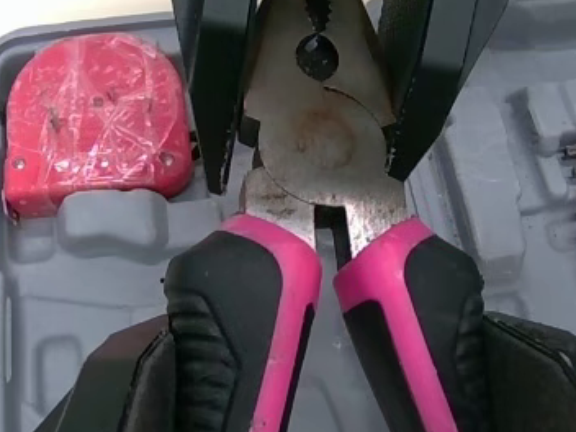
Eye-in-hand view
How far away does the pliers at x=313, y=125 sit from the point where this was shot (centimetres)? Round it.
Estimated at 10cm.
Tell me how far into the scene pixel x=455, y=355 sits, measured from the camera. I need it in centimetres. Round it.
About 8cm from the camera.
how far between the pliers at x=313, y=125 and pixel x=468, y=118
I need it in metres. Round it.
0.13m or so.
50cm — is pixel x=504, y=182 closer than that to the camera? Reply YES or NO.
YES.
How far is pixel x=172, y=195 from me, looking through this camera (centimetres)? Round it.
21cm or so.
